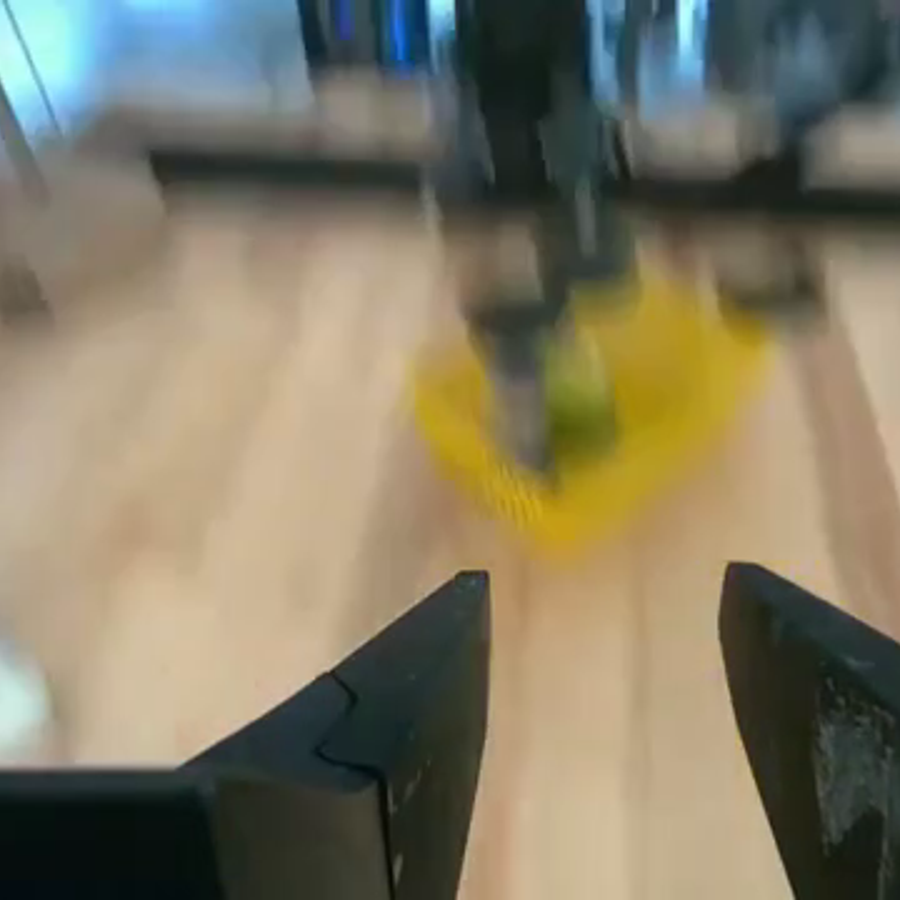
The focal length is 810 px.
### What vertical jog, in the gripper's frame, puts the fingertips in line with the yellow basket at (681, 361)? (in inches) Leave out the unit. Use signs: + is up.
-1.7

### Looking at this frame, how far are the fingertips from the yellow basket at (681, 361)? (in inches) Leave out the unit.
13.1

